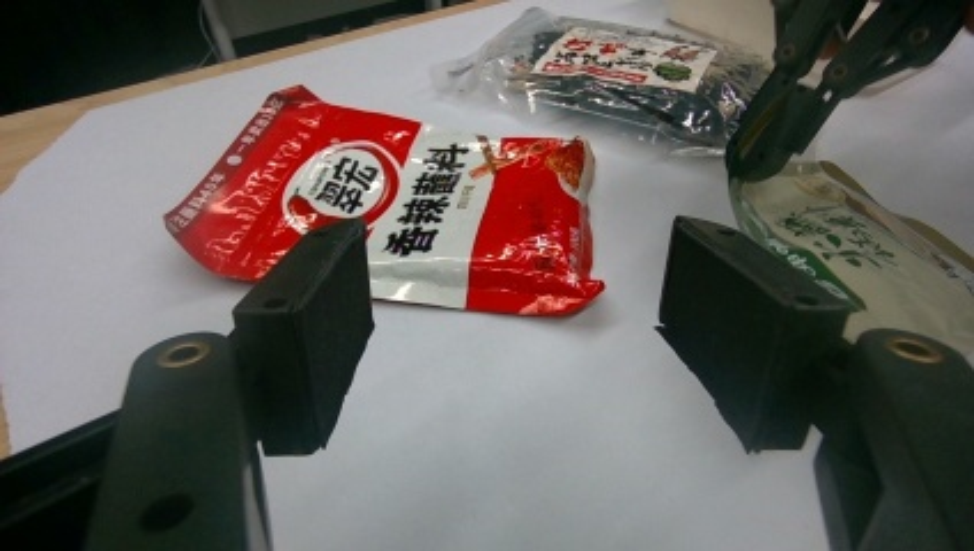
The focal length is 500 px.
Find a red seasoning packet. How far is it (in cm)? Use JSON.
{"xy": [467, 200], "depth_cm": 28.0}
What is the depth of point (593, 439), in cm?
19.3
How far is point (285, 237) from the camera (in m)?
0.26
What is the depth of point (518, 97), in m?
0.36
